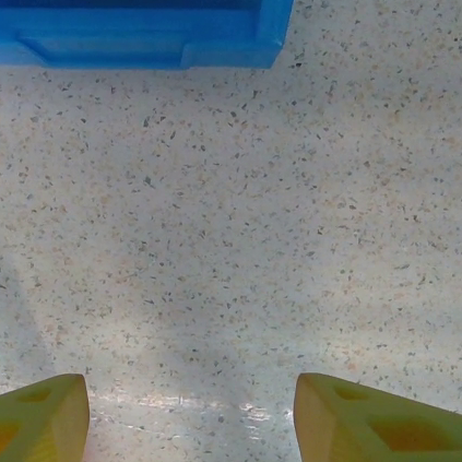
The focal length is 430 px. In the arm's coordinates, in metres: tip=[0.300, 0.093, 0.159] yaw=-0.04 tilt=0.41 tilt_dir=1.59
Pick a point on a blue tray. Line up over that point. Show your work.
Blue tray: at (217, 19)
Spot straight below the gripper: (195, 284)
Gap right in the picture ≈ 0.010 m
Gap up in the picture ≈ 0.120 m
Picture right, in the arm's axes = (cos(yaw), sin(yaw)) = (cos(-0.04), sin(-0.04)) = (0.999, -0.040)
Picture up, in the arm's axes = (-sin(yaw), cos(yaw)) = (0.040, 0.999)
Move = gap right × picture right + gap up × picture up = 0.010 × (0.999, -0.040) + 0.120 × (0.040, 0.999) = (0.015, 0.119) m
Goal = tip + move = (0.300, 0.093) + (0.015, 0.119) = (0.315, 0.212) m
Distance to move = √(0.015² + 0.119²) = 0.120 m
Lined up before moving (within 0.02 m)? 0.120 ≥ 0.02, so no
